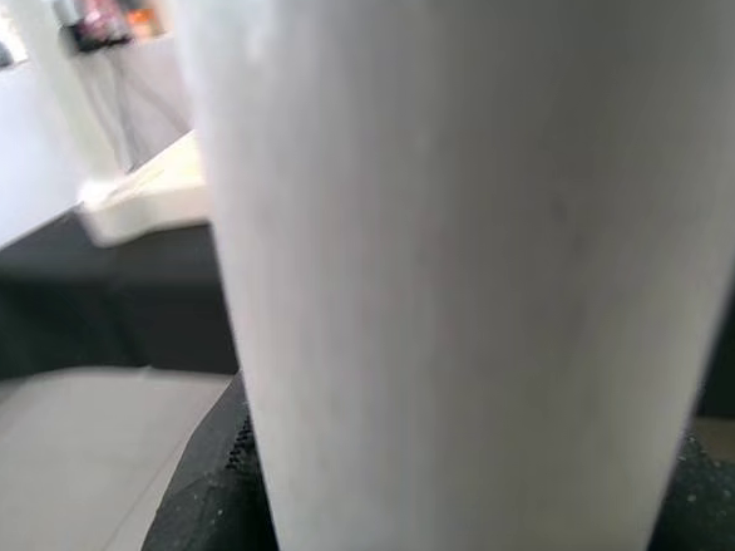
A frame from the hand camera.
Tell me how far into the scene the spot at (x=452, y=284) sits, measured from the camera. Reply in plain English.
The camera is separated from the spot at (x=452, y=284) by 2.0 inches.
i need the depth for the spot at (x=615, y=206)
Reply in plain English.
Measured from the camera, the spot at (x=615, y=206) is 1.9 inches away.
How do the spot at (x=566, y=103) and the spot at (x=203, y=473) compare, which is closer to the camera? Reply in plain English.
Between the spot at (x=566, y=103) and the spot at (x=203, y=473), the lens is nearest to the spot at (x=566, y=103).
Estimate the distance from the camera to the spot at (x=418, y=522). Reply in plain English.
In camera coordinates, the spot at (x=418, y=522) has a depth of 2.4 inches.
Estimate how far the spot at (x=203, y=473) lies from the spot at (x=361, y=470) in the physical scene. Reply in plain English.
In the real scene, the spot at (x=361, y=470) and the spot at (x=203, y=473) are separated by 0.8 inches, point to point.
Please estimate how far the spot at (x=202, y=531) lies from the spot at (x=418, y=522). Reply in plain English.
The Euclidean distance from the spot at (x=202, y=531) to the spot at (x=418, y=522) measures 1.0 inches.
